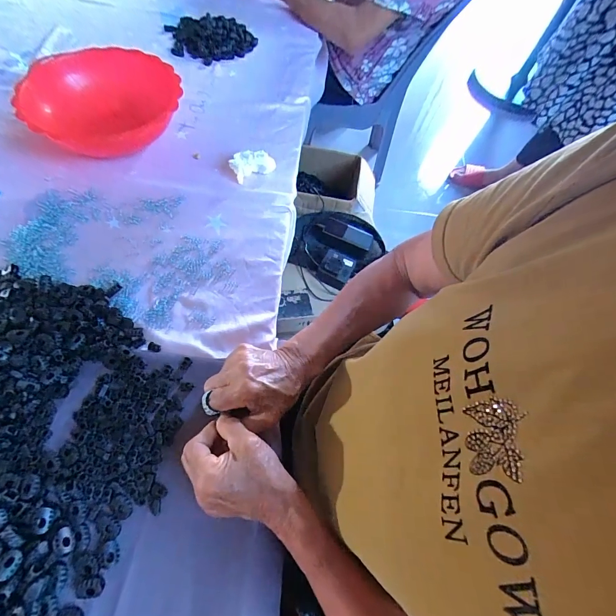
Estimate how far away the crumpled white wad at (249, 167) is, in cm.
55.0
